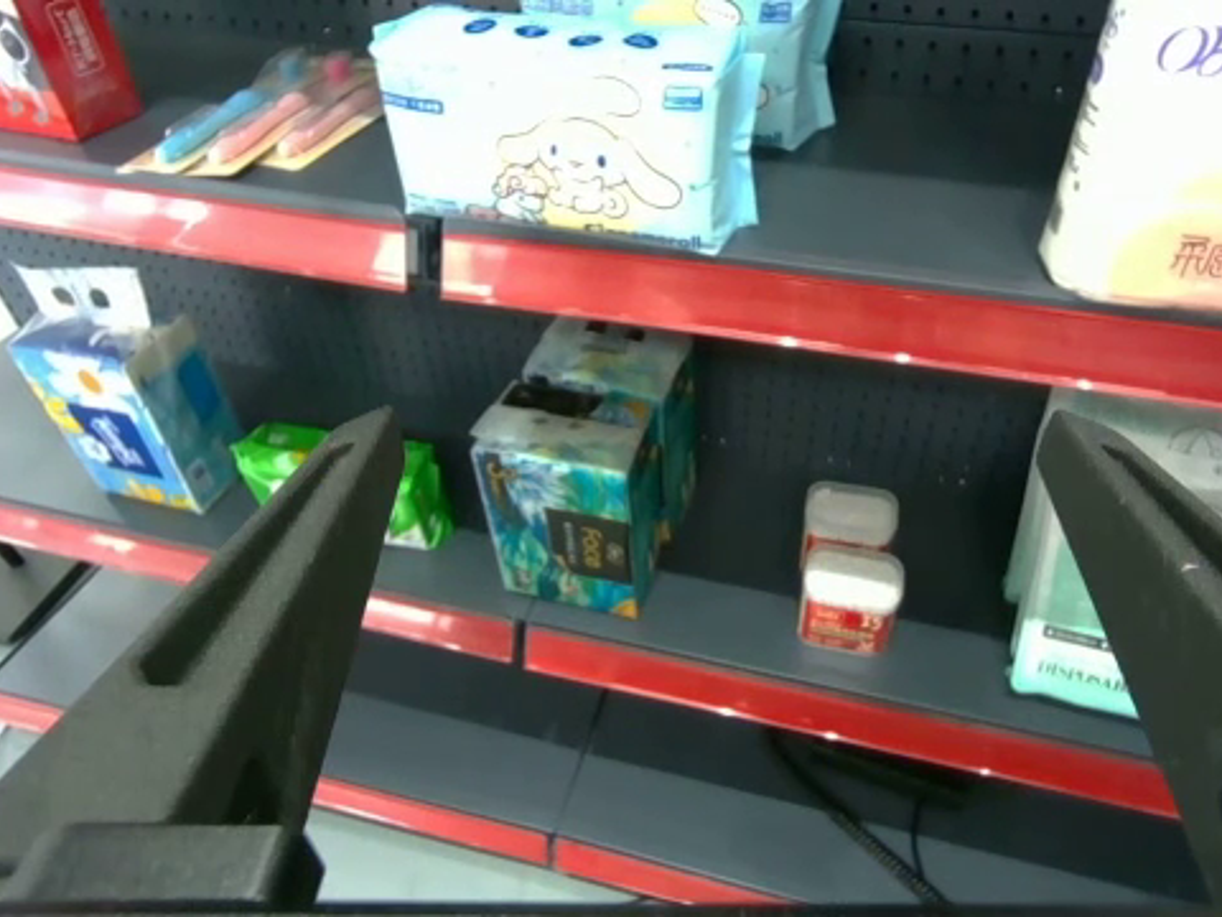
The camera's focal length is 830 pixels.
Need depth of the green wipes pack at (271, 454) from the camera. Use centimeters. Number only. 77.4
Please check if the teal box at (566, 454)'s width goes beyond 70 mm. yes
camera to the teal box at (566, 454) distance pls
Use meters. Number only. 0.656
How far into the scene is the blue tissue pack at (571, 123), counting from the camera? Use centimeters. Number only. 43.7
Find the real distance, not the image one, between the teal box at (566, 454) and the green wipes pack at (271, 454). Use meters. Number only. 0.313
